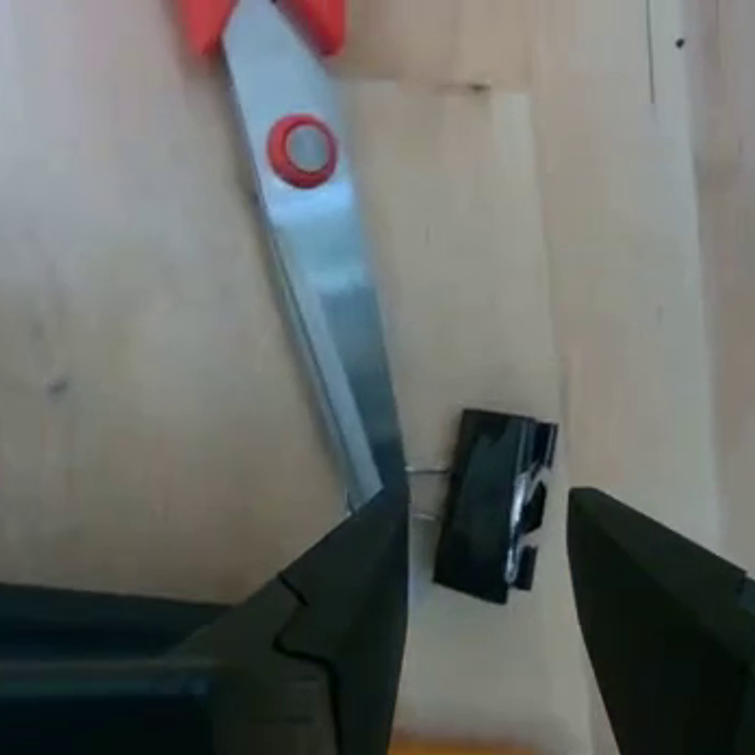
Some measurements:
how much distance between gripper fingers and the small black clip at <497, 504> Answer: 0.016 m
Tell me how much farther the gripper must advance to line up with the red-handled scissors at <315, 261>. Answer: 0.017 m
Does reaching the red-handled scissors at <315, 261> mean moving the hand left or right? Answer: Left
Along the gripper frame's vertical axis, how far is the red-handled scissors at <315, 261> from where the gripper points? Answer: Up: 0.037 m
